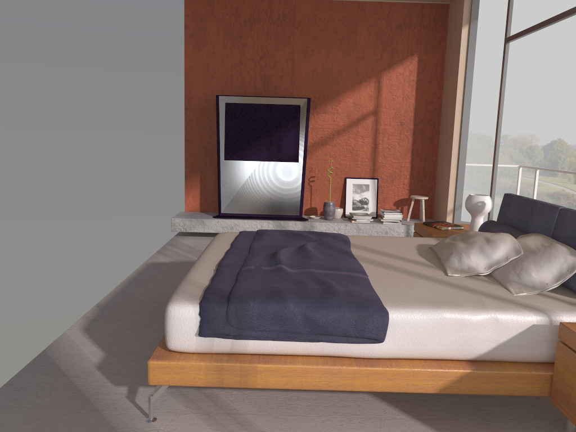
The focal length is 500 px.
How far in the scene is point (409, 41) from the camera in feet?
21.8

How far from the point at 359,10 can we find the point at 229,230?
3.36m

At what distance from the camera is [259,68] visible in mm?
6693

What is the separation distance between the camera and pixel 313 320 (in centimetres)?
231

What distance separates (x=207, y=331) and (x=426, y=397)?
1.25m

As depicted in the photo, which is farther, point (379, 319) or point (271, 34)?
point (271, 34)

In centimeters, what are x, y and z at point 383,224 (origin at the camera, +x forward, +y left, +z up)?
(644, -124, -11)

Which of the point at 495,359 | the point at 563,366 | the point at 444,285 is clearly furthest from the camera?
the point at 444,285

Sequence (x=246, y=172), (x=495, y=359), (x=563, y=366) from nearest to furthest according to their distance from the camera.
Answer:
(x=563, y=366) → (x=495, y=359) → (x=246, y=172)

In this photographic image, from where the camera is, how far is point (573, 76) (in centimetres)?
1999

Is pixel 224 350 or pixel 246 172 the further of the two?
pixel 246 172

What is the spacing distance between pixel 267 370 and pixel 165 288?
229cm

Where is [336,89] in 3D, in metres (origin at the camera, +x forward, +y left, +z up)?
(6.73, -0.66, 1.70)

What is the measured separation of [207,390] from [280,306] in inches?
29.0

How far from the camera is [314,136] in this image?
683 centimetres

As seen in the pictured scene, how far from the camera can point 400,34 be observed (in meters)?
6.62

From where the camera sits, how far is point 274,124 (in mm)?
6403

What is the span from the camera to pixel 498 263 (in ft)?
9.64

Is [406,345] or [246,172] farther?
[246,172]

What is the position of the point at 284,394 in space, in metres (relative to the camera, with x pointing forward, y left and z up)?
(2.65, 0.02, -0.95)

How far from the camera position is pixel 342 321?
2.31m

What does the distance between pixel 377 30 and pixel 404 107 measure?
1.08 metres

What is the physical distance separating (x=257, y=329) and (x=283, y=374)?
0.80 ft
